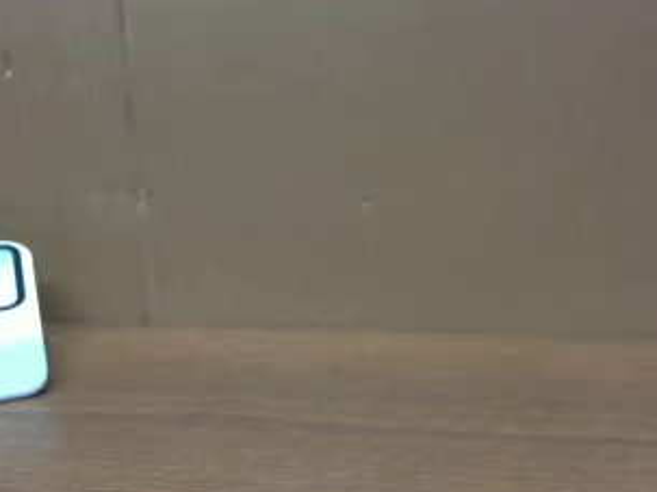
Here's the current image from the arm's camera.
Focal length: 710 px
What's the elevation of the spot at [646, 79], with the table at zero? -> Its height is 212 mm.
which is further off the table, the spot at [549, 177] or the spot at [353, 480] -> It's the spot at [549, 177].
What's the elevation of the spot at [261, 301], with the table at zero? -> Its height is 23 mm.
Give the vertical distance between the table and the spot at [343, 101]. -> Its height is 196 mm.
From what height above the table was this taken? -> The camera is at 257 mm.
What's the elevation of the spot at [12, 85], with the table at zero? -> It's 210 mm up.
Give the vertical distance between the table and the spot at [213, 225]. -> Its height is 93 mm.
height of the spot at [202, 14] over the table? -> Its height is 260 mm.
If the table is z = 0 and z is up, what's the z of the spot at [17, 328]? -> Its height is 55 mm.
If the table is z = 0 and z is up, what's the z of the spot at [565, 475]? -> Its height is 0 mm.
